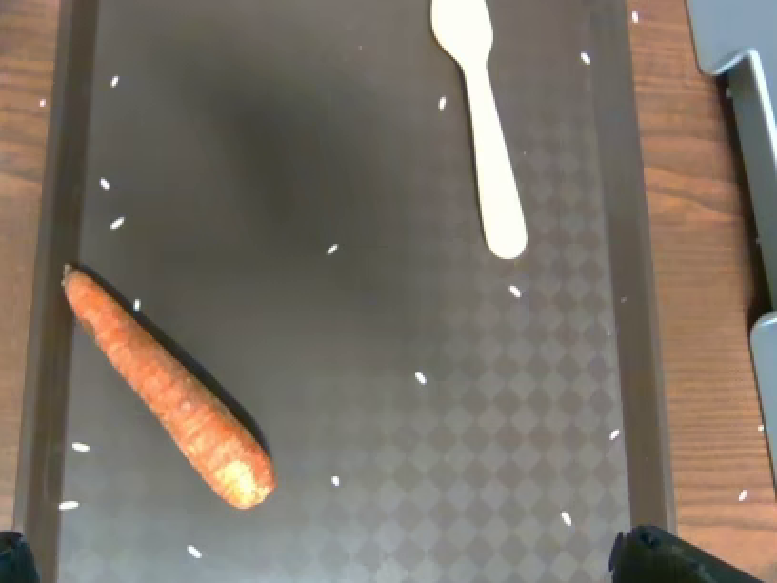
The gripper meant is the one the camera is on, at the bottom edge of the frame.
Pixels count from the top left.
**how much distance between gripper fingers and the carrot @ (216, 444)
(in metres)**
0.159 metres

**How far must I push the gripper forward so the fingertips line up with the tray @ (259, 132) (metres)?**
0.251 metres

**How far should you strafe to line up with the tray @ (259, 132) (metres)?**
left 0.030 metres

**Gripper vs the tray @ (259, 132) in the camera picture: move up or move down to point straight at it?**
up

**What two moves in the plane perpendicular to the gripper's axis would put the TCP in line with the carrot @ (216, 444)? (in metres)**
left 0.041 metres; down 0.074 metres

